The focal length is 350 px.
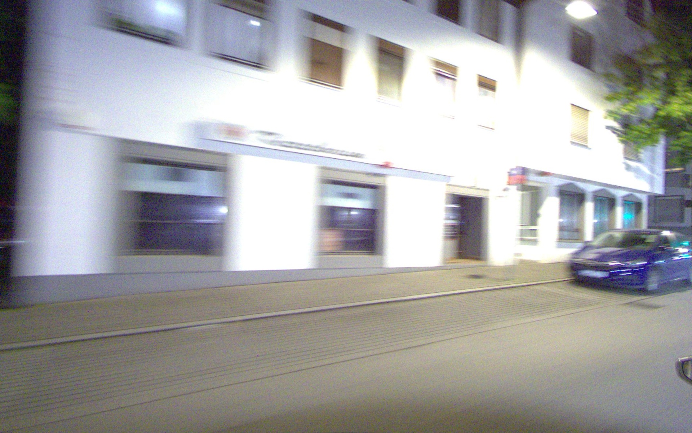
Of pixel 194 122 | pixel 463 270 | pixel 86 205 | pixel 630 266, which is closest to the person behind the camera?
pixel 86 205

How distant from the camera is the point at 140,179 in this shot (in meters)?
6.84

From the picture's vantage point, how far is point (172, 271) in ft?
22.6

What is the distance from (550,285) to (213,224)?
791cm

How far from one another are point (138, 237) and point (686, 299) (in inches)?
435

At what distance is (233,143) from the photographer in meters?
7.48

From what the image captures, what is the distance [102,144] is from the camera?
20.8ft

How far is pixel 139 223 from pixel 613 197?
18.4 metres

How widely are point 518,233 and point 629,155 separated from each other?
631 cm

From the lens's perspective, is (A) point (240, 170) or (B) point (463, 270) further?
(B) point (463, 270)

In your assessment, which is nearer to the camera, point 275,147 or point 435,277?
point 275,147

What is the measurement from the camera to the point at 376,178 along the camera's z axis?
365 inches

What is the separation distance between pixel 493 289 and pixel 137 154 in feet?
25.8

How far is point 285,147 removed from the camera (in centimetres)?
793

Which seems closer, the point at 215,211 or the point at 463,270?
the point at 215,211

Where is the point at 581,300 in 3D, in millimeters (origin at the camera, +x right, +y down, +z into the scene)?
(4694, 1576, 7146)

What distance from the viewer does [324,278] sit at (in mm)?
8313

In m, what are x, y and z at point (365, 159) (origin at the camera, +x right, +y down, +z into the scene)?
(0.43, -1.45, 8.98)

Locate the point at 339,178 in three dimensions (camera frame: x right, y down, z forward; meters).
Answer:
(-0.22, -0.98, 8.77)

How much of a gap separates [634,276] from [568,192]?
6888mm

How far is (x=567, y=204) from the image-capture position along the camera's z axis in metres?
14.2

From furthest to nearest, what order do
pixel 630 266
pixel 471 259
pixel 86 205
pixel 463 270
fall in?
pixel 471 259, pixel 463 270, pixel 630 266, pixel 86 205

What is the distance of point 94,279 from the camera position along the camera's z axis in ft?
20.6
